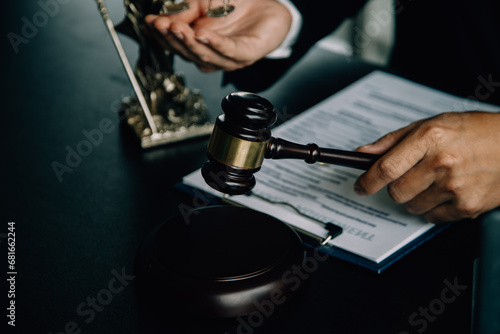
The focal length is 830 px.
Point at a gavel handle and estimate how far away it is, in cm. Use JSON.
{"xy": [318, 154], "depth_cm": 62.8}
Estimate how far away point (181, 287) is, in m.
0.566
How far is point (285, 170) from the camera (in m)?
0.747
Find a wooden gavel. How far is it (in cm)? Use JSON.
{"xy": [257, 146], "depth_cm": 58.4}
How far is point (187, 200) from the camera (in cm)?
70.4
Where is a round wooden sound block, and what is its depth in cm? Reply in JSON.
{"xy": [217, 262], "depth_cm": 57.5}
